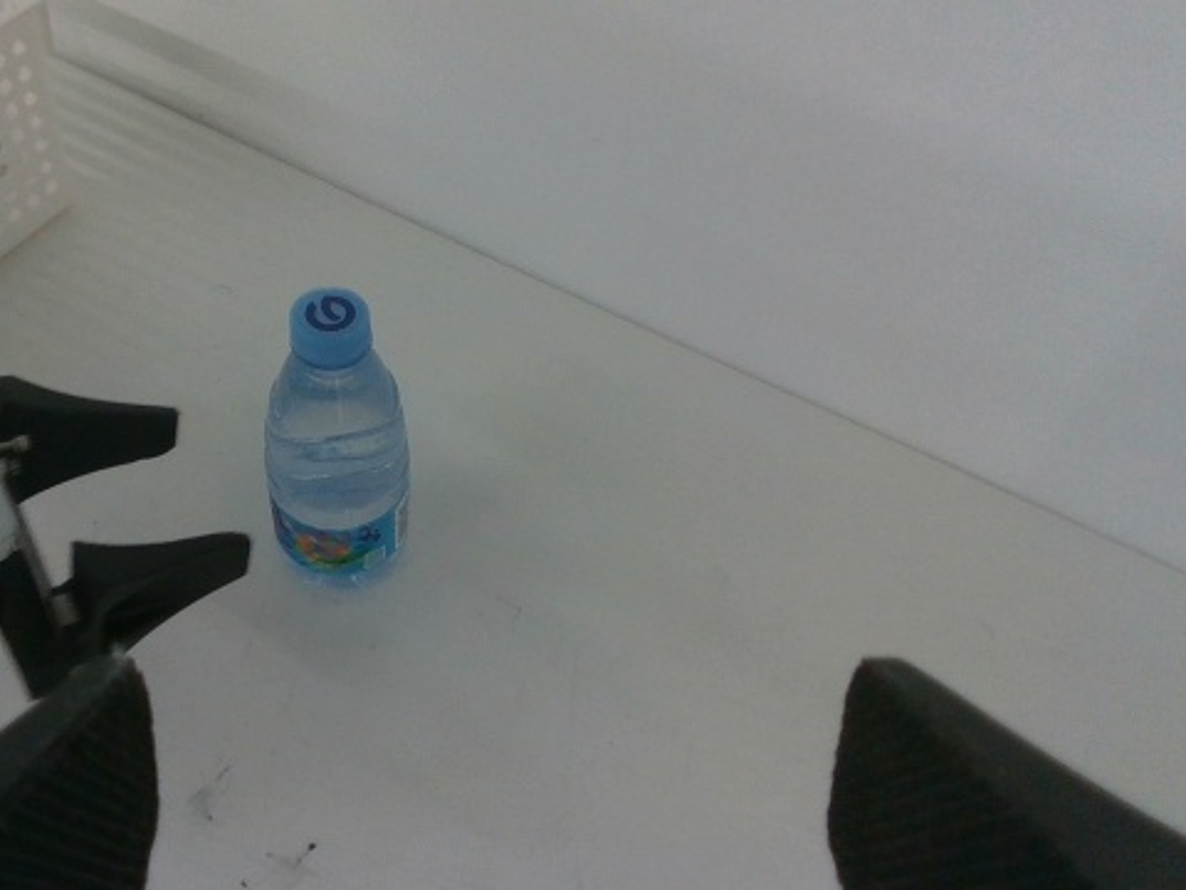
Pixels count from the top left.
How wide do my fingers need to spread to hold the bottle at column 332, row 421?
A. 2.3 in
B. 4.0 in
A

